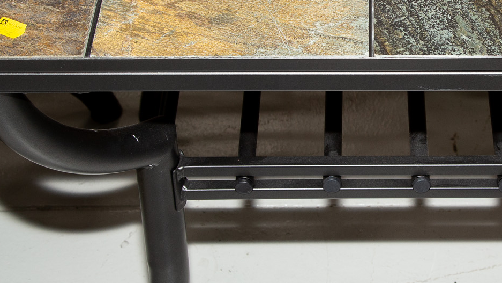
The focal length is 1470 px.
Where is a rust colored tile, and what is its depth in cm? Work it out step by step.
Location: (233, 14)
Edges: (99, 16), (368, 8)
Span in pixels = √((368 − 99)² + (16 − 8)²) = 269 px
Physical span ≈ 20.1 cm
Distance = focal length × physical span / span in pixels = 1470 × 20.1 / 269 = 109.8 cm
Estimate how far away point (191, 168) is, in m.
1.250
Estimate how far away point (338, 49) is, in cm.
107.5
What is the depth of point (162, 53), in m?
1.073
